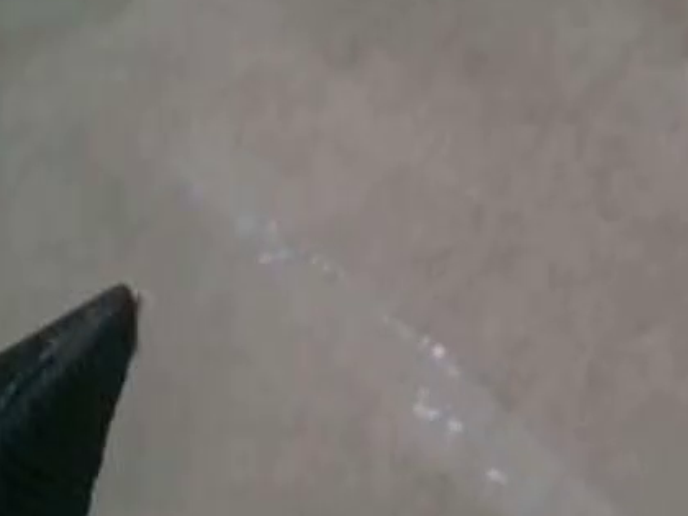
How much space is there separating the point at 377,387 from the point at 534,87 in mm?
246

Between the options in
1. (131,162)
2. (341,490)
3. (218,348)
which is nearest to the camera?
(341,490)

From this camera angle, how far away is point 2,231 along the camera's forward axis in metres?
0.514

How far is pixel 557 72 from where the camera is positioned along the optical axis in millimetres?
607

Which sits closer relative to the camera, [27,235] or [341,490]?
[341,490]

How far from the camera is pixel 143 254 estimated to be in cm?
50.2

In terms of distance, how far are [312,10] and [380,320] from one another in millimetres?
250

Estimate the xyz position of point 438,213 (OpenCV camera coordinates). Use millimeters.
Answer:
(62, -21, 522)

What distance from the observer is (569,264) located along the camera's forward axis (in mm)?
498

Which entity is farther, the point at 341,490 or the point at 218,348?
the point at 218,348

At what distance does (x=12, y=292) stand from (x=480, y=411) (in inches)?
10.89

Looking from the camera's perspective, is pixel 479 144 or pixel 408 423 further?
pixel 479 144

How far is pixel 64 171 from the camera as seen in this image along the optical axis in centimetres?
54.4

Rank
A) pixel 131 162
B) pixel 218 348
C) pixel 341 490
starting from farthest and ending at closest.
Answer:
pixel 131 162, pixel 218 348, pixel 341 490

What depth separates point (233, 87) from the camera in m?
0.592

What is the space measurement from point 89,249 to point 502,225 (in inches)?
10.12

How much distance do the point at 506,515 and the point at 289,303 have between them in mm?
159

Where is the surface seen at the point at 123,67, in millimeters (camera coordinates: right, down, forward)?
(-157, -102, 603)

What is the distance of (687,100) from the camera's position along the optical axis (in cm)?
59.2

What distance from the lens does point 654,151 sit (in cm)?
55.8

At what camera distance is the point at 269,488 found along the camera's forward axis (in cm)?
41.0

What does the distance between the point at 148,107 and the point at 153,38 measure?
6.3 centimetres

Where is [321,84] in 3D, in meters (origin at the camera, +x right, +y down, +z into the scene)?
(-0.014, -0.094, 0.595)
